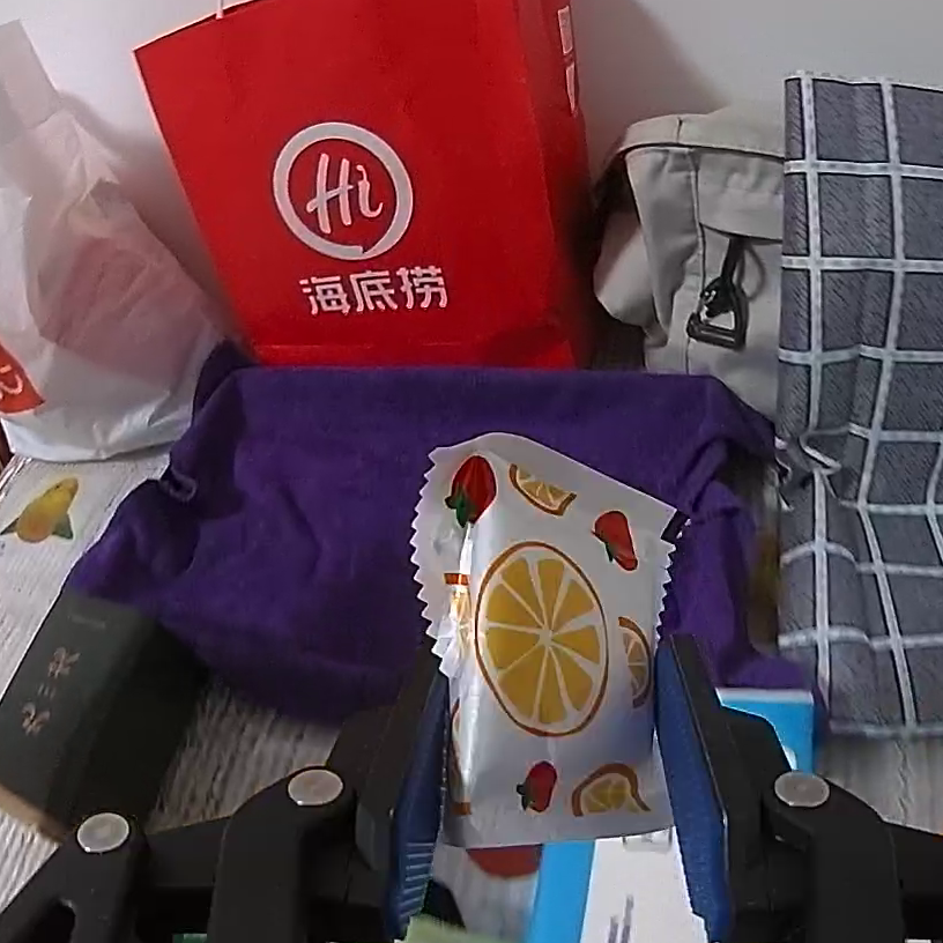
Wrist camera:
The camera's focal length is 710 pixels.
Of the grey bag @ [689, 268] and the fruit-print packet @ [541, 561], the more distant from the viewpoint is the grey bag.
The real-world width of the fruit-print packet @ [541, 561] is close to 3.6 cm.
